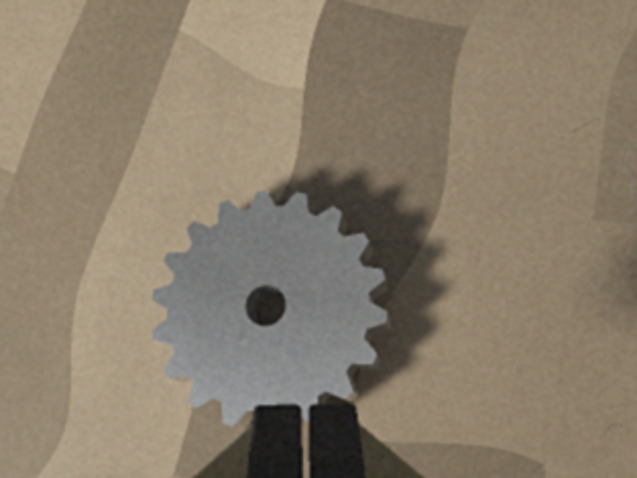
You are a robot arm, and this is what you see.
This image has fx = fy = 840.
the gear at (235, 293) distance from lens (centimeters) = 17.2
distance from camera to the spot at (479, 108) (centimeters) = 18.3
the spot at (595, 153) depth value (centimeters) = 17.6
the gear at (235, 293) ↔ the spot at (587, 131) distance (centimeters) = 8.1
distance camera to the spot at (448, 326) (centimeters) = 17.2
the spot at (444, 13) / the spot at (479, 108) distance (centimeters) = 2.5
